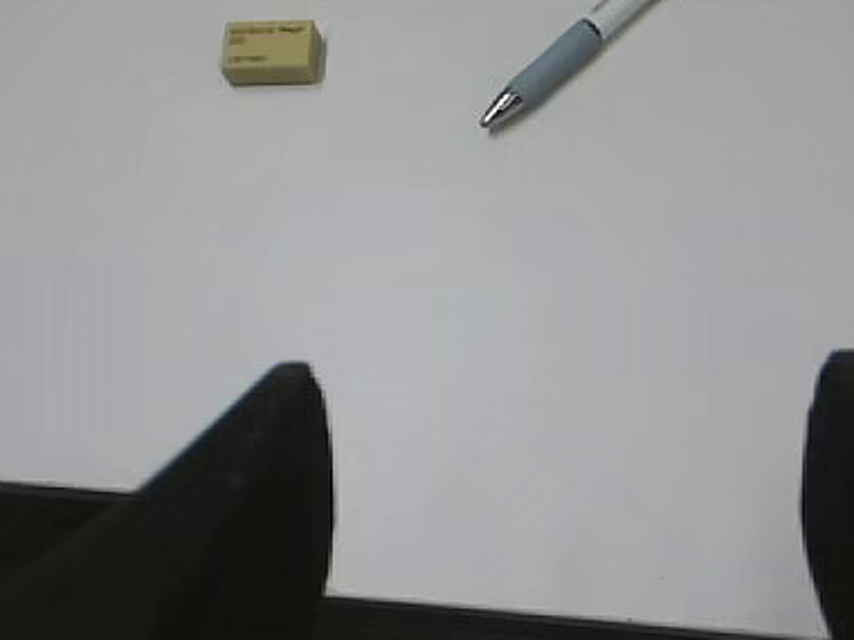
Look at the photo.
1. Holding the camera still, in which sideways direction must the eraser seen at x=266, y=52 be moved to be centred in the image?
Right.
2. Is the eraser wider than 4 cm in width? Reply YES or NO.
NO.
